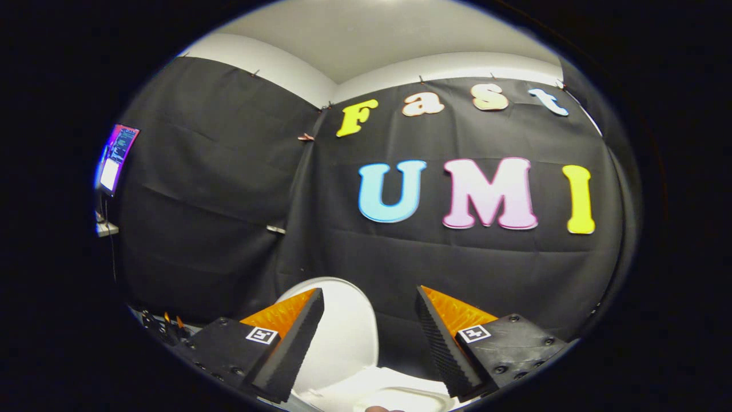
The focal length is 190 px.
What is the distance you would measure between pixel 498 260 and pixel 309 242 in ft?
2.98

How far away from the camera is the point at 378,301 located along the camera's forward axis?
2.210 feet

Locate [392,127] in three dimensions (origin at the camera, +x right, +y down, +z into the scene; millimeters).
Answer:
(116, -528, 901)

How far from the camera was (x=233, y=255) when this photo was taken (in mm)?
764

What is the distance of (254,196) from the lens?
0.87 meters

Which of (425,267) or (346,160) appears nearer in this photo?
(425,267)

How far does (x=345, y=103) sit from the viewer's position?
1.26 m

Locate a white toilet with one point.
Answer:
(349,344)

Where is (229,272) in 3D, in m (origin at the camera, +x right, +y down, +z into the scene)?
(-0.752, 0.356, 0.737)

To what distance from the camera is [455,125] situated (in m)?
0.70

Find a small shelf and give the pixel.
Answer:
(106, 229)

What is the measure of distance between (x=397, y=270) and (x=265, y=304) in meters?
0.84

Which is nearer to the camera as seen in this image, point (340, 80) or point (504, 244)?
point (504, 244)

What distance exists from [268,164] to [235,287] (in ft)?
2.75

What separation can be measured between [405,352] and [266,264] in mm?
891

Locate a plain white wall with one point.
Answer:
(269,63)

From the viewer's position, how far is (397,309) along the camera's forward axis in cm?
62.4

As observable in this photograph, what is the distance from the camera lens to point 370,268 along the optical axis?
2.423 feet

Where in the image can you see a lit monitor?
(116, 157)

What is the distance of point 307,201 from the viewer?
110.0 centimetres
